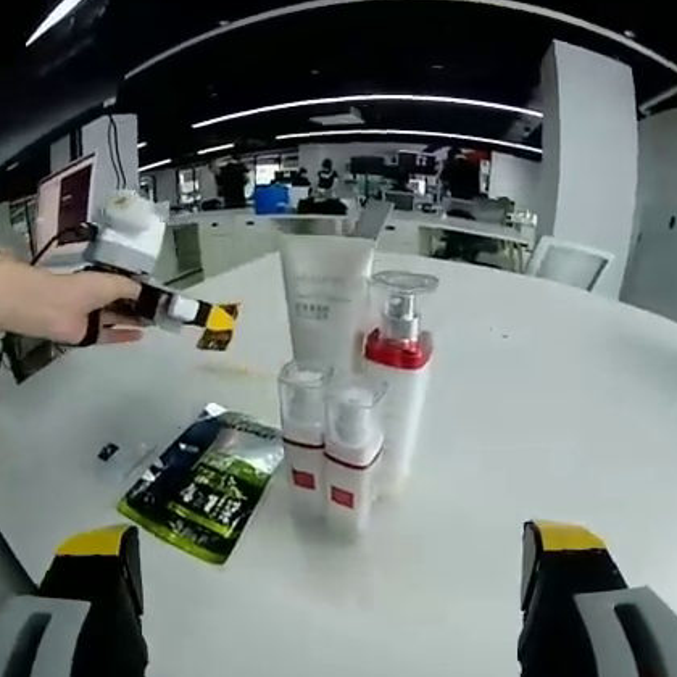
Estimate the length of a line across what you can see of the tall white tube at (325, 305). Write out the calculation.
Physical size ~ 5.0 cm
Opposite edges: (287, 305), (365, 305)
Size in pixels = 365 - 287 = 78 px
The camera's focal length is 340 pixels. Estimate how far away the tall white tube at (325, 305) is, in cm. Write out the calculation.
Distance from the camera = focal length * physical size / size in pixels = 340 * 5.0 / 78 = 21.8 cm
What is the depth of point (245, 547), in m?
0.219
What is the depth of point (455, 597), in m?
0.180
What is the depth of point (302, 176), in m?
4.858
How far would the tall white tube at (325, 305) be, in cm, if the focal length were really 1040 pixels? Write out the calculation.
Distance from the camera = focal length * physical size / size in pixels = 1040 * 5.0 / 78 = 66.7 cm
